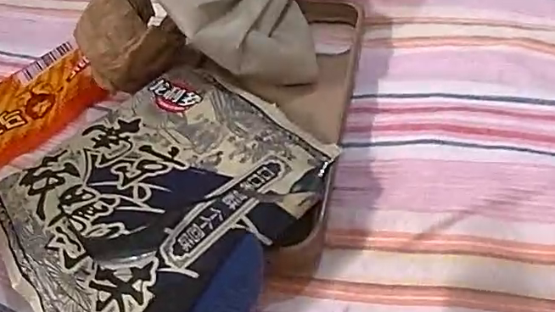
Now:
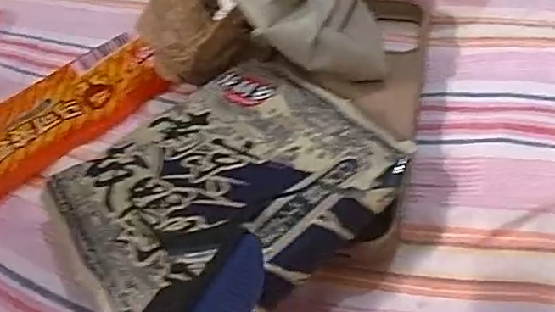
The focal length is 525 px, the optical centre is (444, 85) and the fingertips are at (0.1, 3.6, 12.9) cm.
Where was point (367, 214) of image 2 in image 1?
[286, 219]
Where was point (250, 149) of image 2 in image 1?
[176, 155]
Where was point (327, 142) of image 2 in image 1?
[251, 146]
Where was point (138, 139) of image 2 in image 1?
[71, 147]
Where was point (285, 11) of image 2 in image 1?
[214, 16]
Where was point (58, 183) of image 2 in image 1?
out of view
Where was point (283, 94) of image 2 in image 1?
[211, 99]
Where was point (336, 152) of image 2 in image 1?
[258, 156]
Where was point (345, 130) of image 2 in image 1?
[269, 134]
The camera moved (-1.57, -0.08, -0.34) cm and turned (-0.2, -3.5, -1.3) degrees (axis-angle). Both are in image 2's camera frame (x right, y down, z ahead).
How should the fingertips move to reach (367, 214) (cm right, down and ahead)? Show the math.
Match in image 1: (286, 219)
Lens distortion: too large to triangulate
Depth ≈ 15.9 cm
Right of the camera = (x − centre x) × depth / focal length = (367 − 444) × 15.9 / 525 = -2.3 cm
Down from the camera = (y − centre y) × depth / focal length = (214 − 85) × 15.9 / 525 = 3.9 cm
From the fingertips = (right, down, depth) − fingertips = (-2.3, 3.9, 15.9) − (0.1, 3.6, 12.9) = (-2.4, 0.3, 3.0) cm
Between the fingers? no
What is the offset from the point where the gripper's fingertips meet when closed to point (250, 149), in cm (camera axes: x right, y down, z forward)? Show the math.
Match in image 1: (176, 155)
Lens distortion: too large to triangulate
Depth ≈ 17.1 cm
Right of the camera ≈ -6.7 cm
Down from the camera ≈ 2.2 cm
From the fingertips = (right, down, depth) − fingertips = (-6.7, 2.2, 17.1) − (0.1, 3.6, 12.9) = (-6.8, -1.4, 4.2) cm
Between the fingers? no
